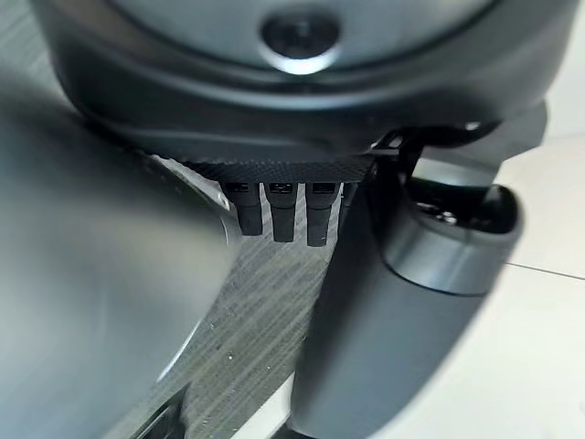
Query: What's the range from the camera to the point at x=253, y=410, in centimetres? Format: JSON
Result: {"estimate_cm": 75.8}
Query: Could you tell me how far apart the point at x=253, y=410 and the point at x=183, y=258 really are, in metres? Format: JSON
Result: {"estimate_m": 0.824}
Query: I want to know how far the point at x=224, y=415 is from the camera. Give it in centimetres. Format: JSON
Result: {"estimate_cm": 74.0}
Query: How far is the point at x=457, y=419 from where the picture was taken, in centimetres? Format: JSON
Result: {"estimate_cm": 37.7}
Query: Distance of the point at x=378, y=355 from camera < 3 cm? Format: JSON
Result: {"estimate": false}
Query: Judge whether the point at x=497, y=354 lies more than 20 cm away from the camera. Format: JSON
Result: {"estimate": true}
